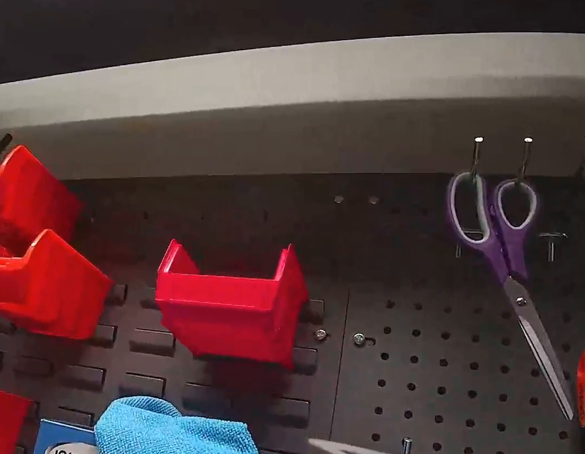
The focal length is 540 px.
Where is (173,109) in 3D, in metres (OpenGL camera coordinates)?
(-0.181, 0.193, -0.865)

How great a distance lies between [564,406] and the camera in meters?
0.399

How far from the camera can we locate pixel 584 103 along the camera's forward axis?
0.749 meters

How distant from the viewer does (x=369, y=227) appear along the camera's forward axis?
581 millimetres

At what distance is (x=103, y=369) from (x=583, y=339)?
0.457m

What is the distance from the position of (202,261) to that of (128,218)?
120 mm

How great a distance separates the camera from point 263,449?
48.2cm

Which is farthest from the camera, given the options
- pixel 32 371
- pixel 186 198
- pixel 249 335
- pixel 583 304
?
pixel 186 198

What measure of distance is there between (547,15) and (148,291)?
0.528m

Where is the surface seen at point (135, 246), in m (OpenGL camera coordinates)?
(-0.177, -0.018, -0.614)

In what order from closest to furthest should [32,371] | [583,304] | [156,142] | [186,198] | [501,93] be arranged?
[583,304] → [32,371] → [186,198] → [501,93] → [156,142]

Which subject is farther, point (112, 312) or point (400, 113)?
point (400, 113)

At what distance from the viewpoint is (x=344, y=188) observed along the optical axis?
1.999ft

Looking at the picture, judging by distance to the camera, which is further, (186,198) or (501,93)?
(501,93)

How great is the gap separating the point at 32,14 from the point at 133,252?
1.165 ft

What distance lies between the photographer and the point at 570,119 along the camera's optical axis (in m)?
0.741

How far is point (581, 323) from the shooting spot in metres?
0.502

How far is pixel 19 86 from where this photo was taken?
0.980m

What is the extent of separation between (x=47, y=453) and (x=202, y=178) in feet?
1.327

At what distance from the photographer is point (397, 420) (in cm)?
48.3

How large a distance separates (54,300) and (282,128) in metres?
0.440

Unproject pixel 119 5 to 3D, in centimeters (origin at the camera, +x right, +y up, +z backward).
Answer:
(-20.4, 28.1, -65.5)

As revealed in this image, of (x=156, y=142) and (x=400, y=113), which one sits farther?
(x=156, y=142)
